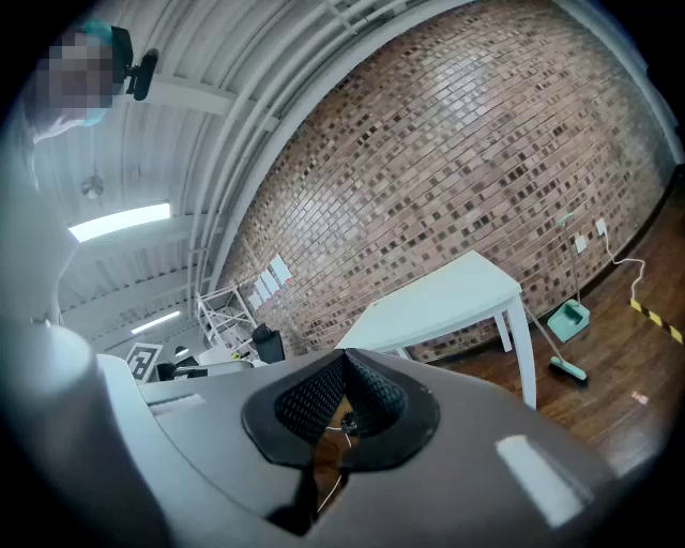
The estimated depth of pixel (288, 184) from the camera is 1368 millimeters.
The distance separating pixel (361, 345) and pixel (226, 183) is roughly 2159 millimeters.
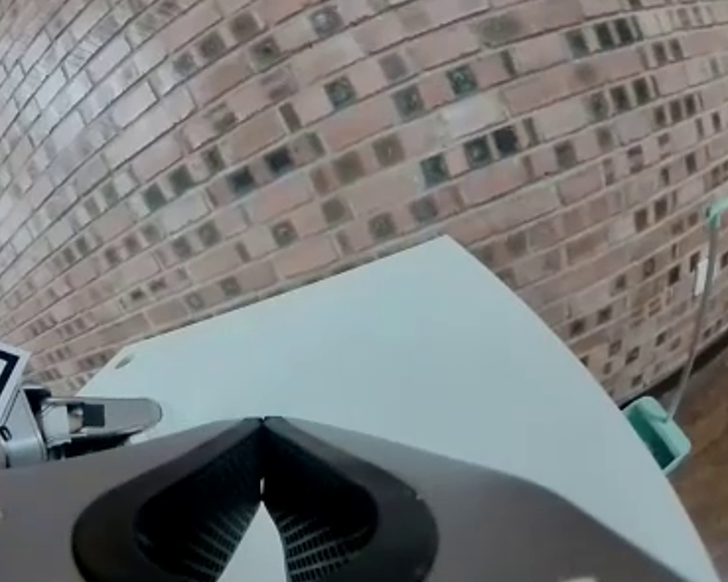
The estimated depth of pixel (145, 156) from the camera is 432 millimeters.
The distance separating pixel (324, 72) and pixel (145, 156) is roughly 375 millimeters.
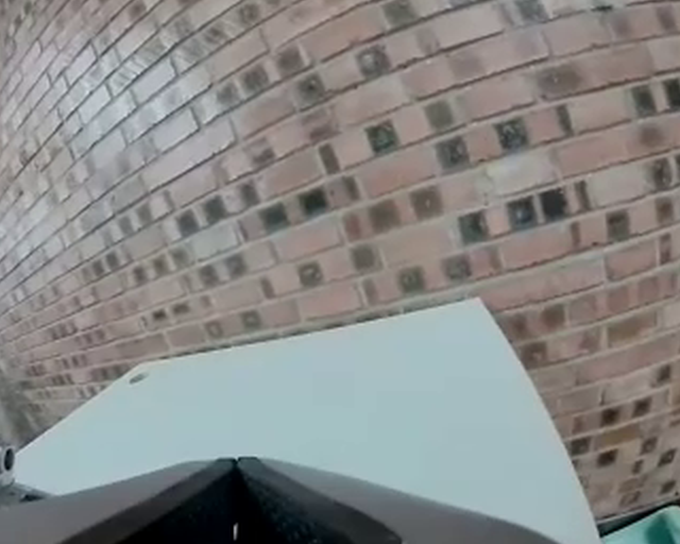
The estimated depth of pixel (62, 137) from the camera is 596 millimeters.
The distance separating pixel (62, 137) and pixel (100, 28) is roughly 294 millimeters.
